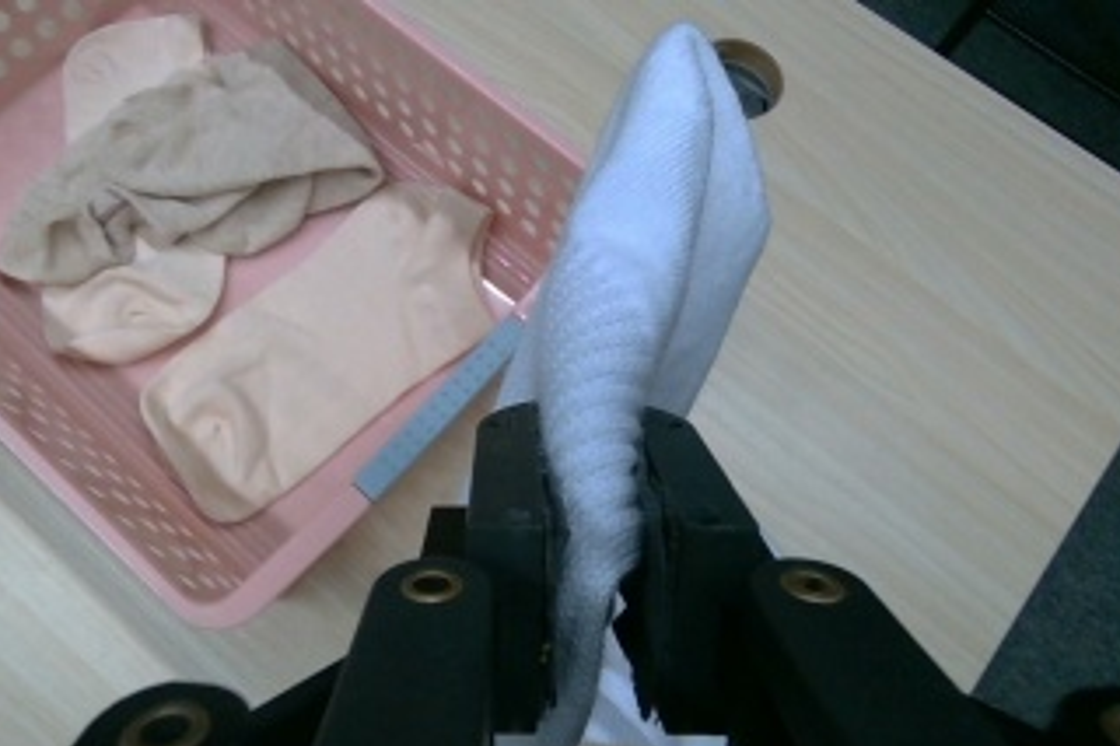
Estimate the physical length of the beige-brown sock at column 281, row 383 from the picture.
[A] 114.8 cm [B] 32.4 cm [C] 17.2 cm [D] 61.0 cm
[C]
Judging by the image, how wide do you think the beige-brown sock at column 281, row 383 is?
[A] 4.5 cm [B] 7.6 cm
[B]
